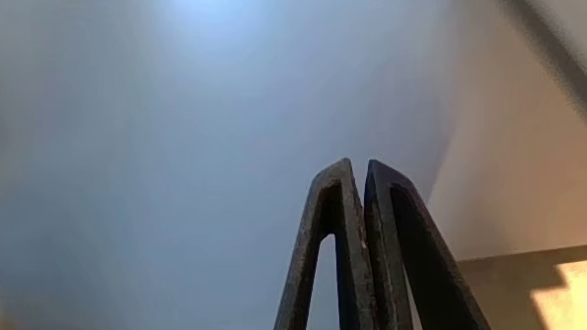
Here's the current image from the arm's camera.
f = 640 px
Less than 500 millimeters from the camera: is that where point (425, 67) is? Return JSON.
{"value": false}

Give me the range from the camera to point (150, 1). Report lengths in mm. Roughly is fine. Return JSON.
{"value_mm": 602}

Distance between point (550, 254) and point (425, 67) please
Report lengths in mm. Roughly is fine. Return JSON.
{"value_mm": 780}

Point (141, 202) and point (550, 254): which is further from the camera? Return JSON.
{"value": "point (550, 254)"}

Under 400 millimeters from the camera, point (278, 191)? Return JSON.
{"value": false}

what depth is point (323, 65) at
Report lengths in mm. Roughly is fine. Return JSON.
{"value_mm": 705}

